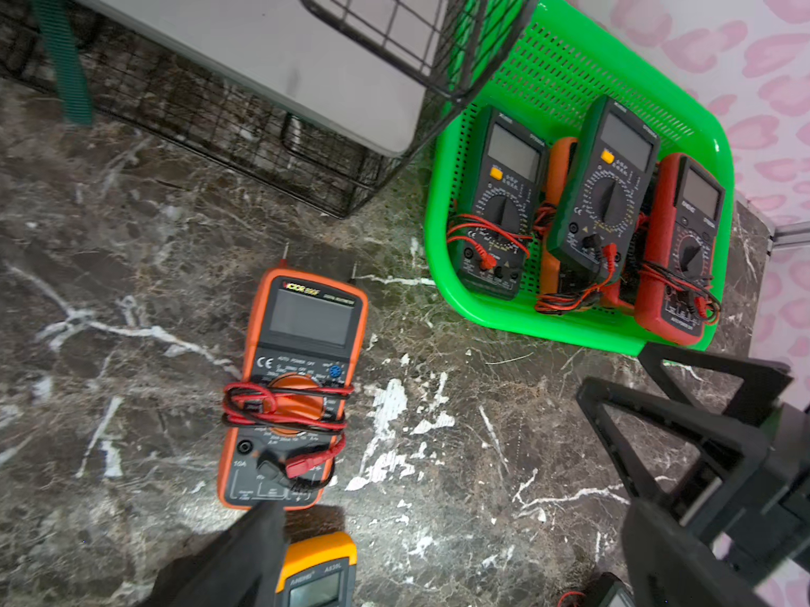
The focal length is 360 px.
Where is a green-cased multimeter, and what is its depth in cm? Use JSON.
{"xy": [619, 144], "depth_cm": 36.3}
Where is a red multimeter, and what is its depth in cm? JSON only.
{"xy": [673, 306], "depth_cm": 37.2}
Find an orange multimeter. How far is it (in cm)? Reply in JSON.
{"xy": [283, 417], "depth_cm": 25.5}
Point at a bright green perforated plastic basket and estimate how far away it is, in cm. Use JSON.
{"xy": [570, 62], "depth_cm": 32.7}
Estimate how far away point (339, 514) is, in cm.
32.8
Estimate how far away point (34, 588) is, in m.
0.24
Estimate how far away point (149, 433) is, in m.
0.26
